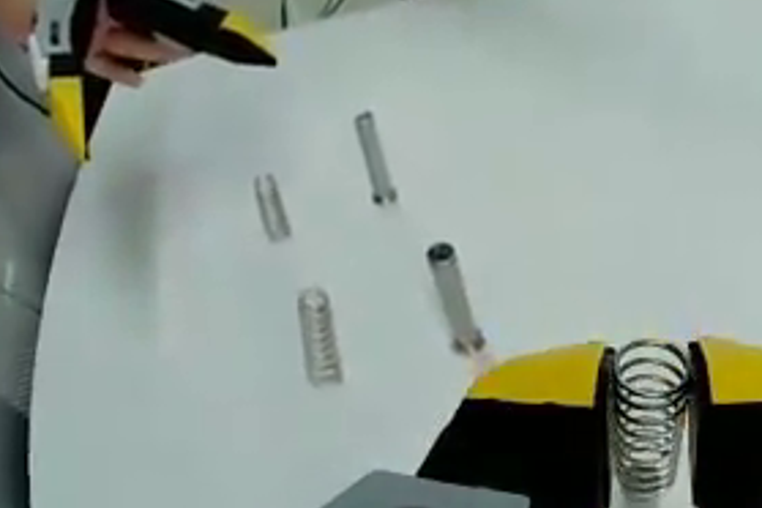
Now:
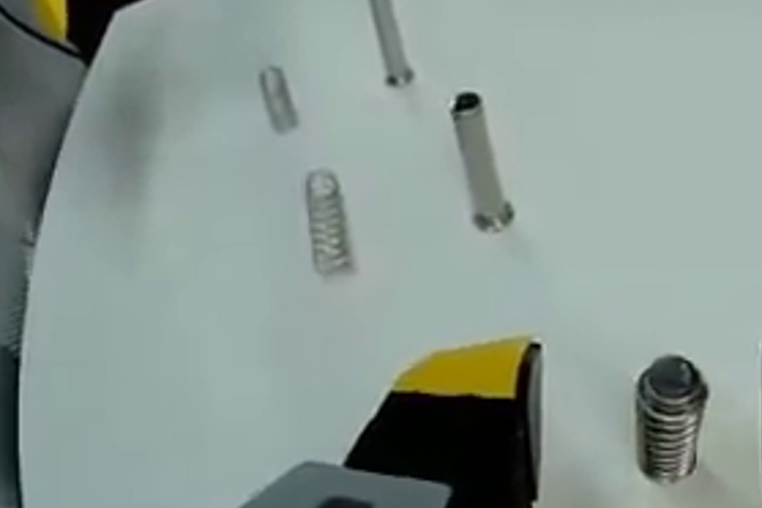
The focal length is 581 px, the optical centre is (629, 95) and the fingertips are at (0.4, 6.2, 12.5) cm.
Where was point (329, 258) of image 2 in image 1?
[320, 368]
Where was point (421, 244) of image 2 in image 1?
[403, 362]
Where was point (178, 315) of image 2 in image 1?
[182, 406]
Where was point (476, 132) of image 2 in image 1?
[451, 278]
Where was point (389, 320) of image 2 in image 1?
[373, 427]
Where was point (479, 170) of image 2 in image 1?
[455, 307]
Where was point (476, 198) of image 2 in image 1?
[453, 326]
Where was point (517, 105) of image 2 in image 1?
[492, 233]
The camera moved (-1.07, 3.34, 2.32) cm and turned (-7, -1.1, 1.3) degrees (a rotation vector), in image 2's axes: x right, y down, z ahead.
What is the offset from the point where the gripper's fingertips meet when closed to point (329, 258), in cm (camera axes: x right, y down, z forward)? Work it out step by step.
Match in image 1: (320, 368)
Lens distortion: too large to triangulate
Depth by eye ~ 20.2 cm
Right of the camera ~ -12.0 cm
Down from the camera ~ 6.5 cm
Offset = (right, down, depth) - fingertips = (-12.0, 6.5, 20.2) - (0.4, 6.2, 12.5) = (-12.4, 0.3, 7.7) cm
If I closed now, would that point be between the fingertips? no
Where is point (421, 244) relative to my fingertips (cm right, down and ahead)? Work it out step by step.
Match in image 1: (403, 362)
Lens distortion: too large to triangulate
Depth by eye ~ 21.2 cm
Right of the camera ~ -8.1 cm
Down from the camera ~ 5.8 cm
Offset = (right, down, depth) - fingertips = (-8.1, 5.8, 21.2) - (0.4, 6.2, 12.5) = (-8.5, -0.4, 8.7) cm
If I closed now, would that point be between the fingertips? no
